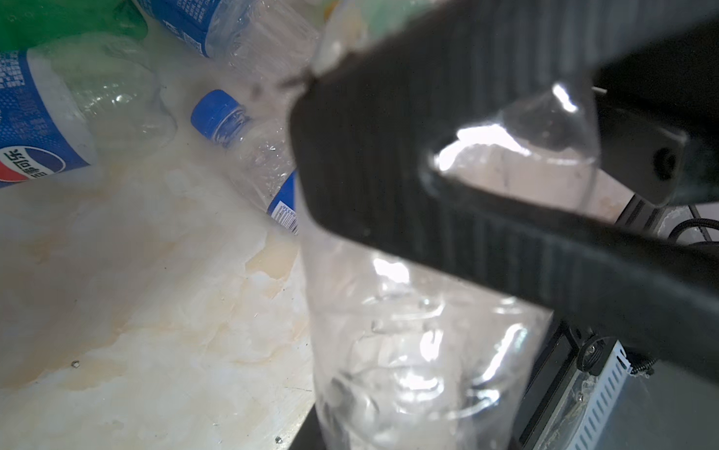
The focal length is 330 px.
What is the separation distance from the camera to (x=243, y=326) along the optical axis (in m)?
0.240

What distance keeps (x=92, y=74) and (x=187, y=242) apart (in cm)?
10.0

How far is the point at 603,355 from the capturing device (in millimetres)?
355

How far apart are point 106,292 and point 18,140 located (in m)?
0.087

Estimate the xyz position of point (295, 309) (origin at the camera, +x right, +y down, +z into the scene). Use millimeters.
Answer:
(-45, 57, 253)

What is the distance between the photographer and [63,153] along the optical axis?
0.591 ft

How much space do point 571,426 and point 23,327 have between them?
1.452 ft

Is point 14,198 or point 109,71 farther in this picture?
point 14,198

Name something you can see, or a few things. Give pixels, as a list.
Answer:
- crumpled clear bottle (413, 361)

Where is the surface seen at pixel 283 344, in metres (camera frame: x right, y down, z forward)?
(-0.052, 0.079, 0.247)

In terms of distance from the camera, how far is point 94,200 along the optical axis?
22.0 cm

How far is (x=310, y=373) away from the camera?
0.250 meters

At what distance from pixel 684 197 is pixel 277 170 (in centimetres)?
19.8

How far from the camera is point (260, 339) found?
0.794 ft

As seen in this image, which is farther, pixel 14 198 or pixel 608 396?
pixel 608 396

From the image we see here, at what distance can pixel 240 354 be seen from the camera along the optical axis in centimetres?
23.7

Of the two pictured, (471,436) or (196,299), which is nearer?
(471,436)

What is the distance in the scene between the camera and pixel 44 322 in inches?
8.10
